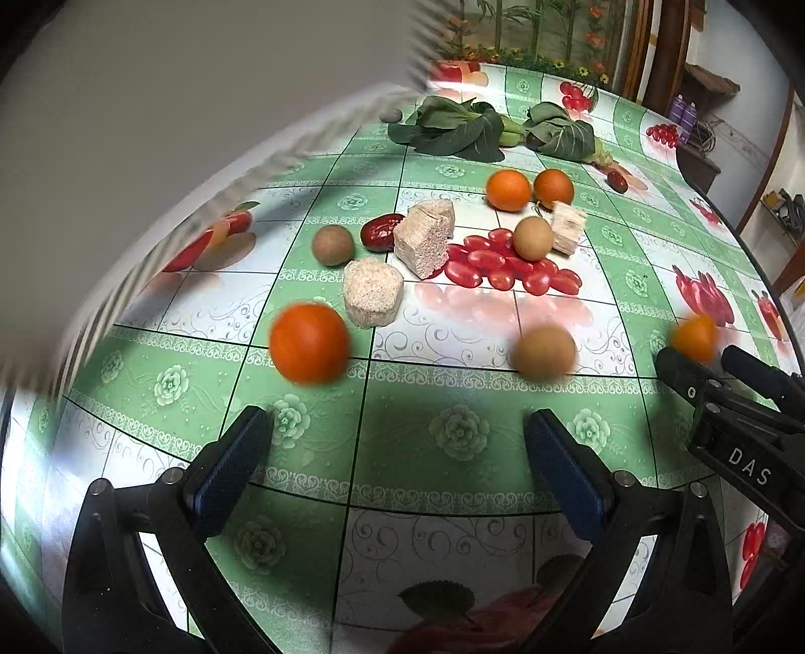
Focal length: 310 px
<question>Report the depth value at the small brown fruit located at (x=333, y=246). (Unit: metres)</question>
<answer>0.149 metres</answer>
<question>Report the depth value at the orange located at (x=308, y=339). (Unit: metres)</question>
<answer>0.105 metres</answer>
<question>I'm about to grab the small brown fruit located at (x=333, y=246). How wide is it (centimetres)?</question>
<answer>2.2 centimetres</answer>
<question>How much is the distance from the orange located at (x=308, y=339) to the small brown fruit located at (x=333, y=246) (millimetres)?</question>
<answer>63 millimetres</answer>
